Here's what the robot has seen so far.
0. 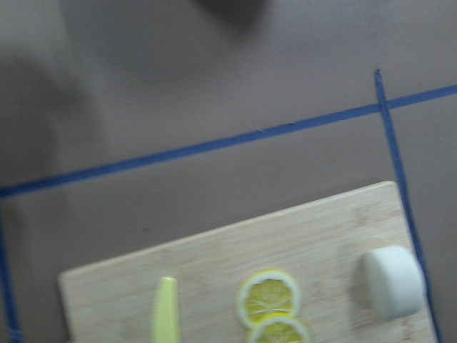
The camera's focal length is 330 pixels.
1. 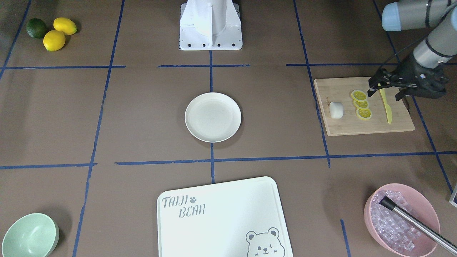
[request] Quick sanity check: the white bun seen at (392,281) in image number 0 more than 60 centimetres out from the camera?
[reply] No.
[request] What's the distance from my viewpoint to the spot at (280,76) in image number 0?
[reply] It's 35 centimetres away.
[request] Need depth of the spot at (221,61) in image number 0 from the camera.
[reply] About 34 centimetres.
